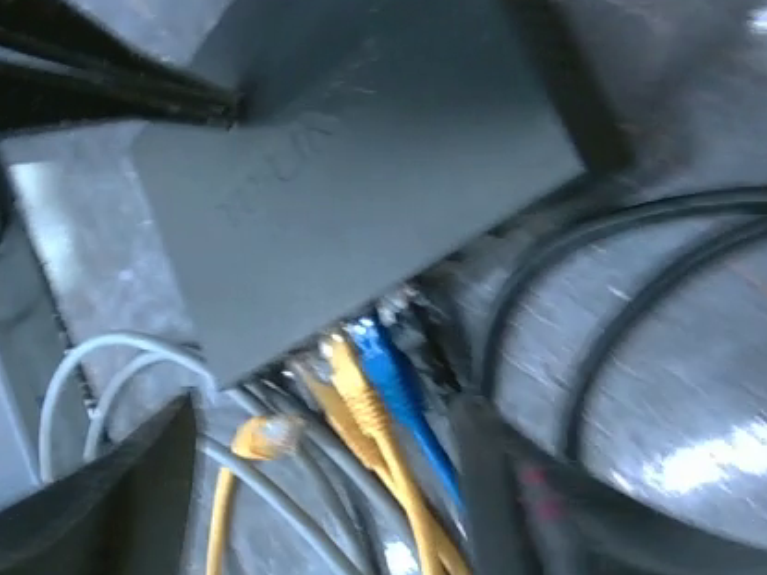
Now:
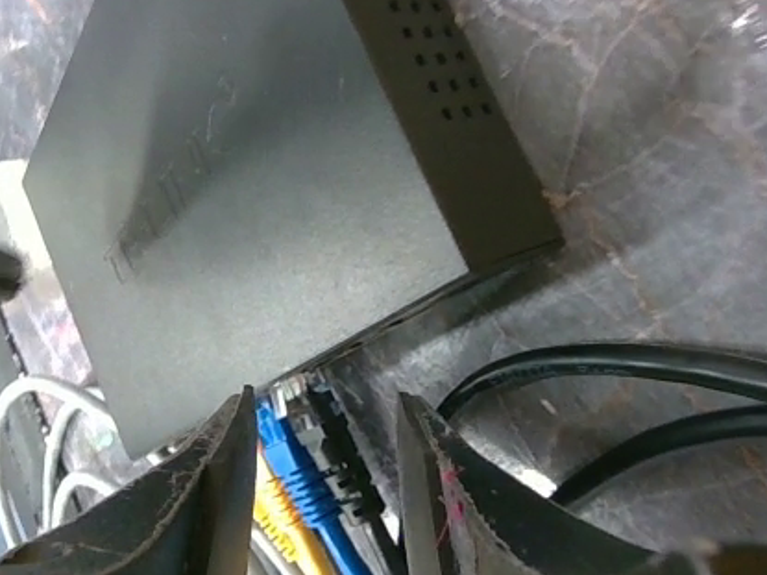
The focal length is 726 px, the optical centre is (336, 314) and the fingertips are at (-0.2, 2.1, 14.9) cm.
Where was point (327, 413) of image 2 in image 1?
[426, 322]
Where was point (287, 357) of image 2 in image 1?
[404, 267]
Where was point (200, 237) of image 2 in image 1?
[326, 176]
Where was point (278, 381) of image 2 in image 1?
[387, 294]
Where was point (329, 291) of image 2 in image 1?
[453, 206]
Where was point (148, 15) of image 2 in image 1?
out of view
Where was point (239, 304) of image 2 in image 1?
[360, 226]
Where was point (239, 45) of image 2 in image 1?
[389, 15]
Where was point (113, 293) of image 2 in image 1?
[222, 233]
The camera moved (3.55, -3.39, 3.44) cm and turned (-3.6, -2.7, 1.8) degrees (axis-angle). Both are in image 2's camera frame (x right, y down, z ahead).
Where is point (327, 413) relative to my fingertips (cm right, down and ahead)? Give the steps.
Same point in image 1: (426, 322)
Lens distortion: small
Corrected for the turn = (426, 322) rotated by (3.6, 2.7, -1.8) degrees = (461, 273)
Parallax in y = 273 - 413 = -140 px
Pixels from centre = 273 - 314 = -41 px
Depth = (focal length * move down - pixels from centre * move ahead) / parallax = (726 * (-3.39) - (-41) * 3.44) / (-140) = (-2461.14 - (-141.04)) / (-140) = -2320.1 / (-140) = 16.6 cm
Right of the camera = (x - centre x) * depth / focal length = (327 - 336) * 16.6 / 726 = -0.2 cm
Down from the camera = (y - centre y) * depth / focal length = (413 - 314) * 16.6 / 726 = 2.3 cm
From the fingertips = (right, down, depth) - fingertips = (-0.2, 2.3, 16.6) - (-0.2, 2.1, 14.9) = (0.0, 0.2, 1.7) cm
Between the fingers? maybe
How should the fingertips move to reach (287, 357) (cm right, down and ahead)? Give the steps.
Same point in image 1: (404, 267)
Lens distortion: small
Corrected for the turn = (404, 267) rotated by (3.6, 2.7, -1.8) degrees = (437, 218)
Parallax in x = 437 - 287 = 150 px
Pixels from centre = 437 - 336 = 101 px
Depth = (focal length * move right - pixels from centre * move ahead) / parallax = (726 * 3.55 - 101 * 3.44) / 150 = (2577.3 - 347.44) / 150 = 2229.86 / 150 = 14.9 cm
Right of the camera = (x - centre x) * depth / focal length = (287 - 336) * 14.9 / 726 = -1.0 cm
Down from the camera = (y - centre y) * depth / focal length = (357 - 314) * 14.9 / 726 = 0.9 cm
From the fingertips = (right, down, depth) - fingertips = (-1.0, 0.9, 14.9) - (-0.2, 2.1, 14.9) = (-0.8, -1.2, 0.0) cm
Between the fingers? maybe
